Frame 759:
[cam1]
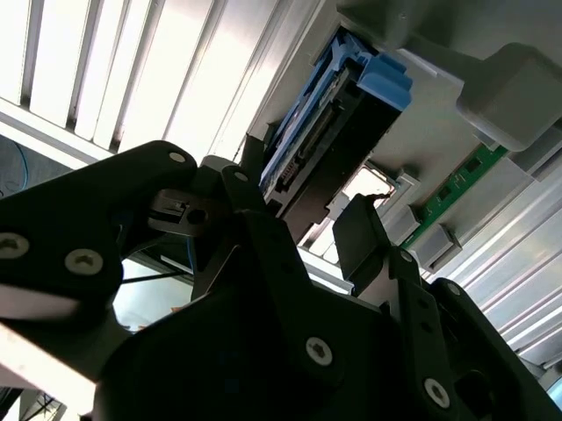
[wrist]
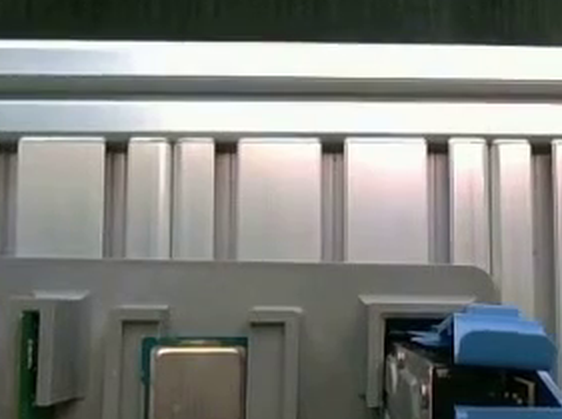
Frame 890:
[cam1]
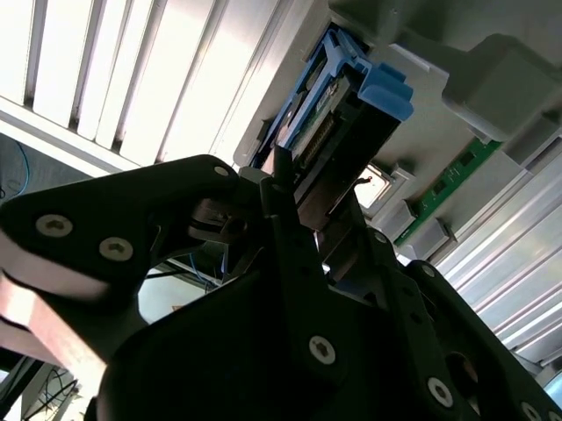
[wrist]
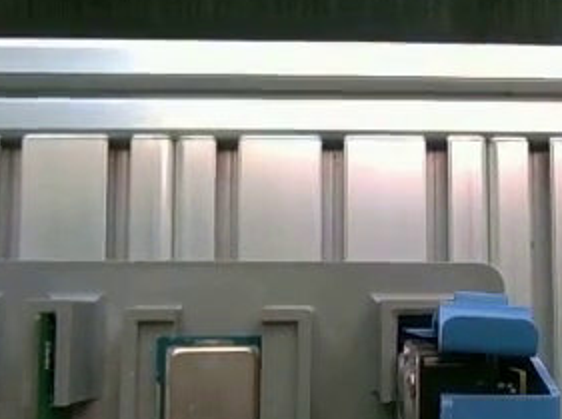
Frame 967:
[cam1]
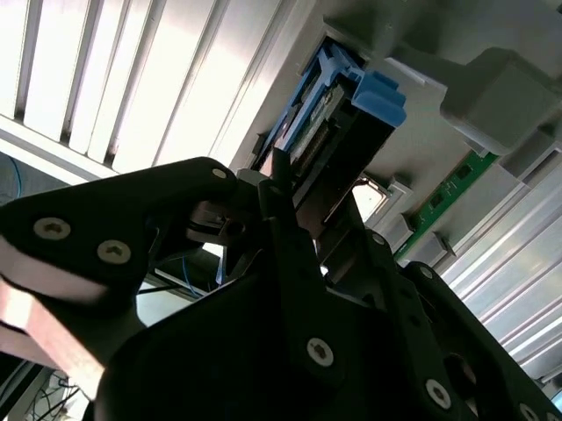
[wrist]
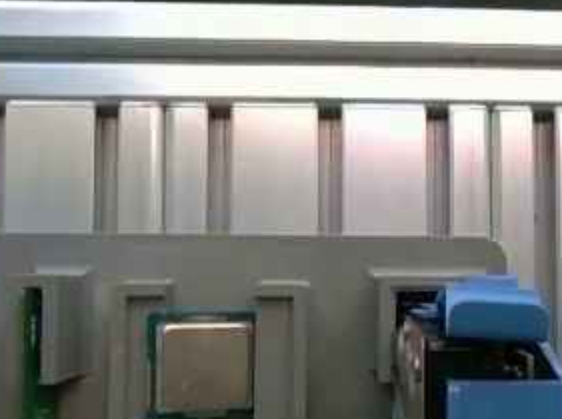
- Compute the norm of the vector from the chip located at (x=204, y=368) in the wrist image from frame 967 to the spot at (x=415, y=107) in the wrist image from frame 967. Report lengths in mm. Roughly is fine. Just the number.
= 118
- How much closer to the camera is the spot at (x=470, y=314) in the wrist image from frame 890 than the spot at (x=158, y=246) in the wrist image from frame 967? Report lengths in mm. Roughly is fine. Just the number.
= 147
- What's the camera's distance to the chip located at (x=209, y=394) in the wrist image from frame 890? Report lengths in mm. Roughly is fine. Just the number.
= 277
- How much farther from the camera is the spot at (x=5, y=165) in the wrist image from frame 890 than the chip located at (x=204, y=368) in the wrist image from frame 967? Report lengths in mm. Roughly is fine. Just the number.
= 44
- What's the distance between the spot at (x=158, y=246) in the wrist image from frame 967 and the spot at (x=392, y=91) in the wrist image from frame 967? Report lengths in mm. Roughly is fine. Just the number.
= 100
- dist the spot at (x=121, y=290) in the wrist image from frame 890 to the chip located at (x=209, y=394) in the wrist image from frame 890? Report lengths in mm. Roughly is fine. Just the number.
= 50
